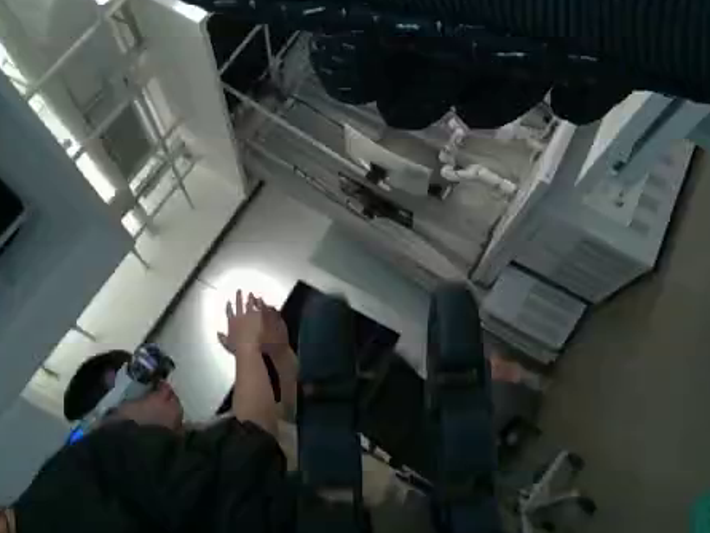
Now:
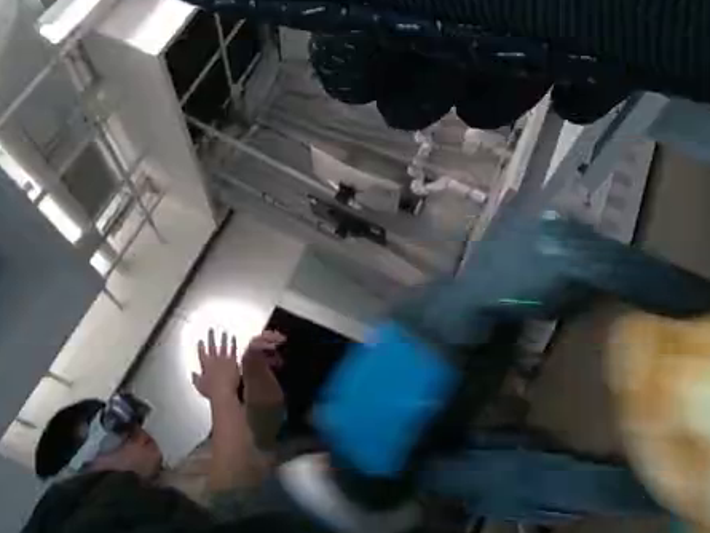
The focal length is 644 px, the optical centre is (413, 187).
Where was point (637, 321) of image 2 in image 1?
moved
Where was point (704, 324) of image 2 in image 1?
moved
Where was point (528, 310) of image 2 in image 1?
moved
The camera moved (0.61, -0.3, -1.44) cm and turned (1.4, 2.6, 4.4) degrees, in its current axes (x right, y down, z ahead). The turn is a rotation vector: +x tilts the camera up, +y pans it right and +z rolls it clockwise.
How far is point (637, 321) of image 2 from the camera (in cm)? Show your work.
Match in image 1: it moved, so can't triangulate
Depth by eye ≈ 15.3 cm
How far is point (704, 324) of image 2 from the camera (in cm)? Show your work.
Match in image 1: it moved, so can't triangulate
Depth by eye ≈ 14.5 cm
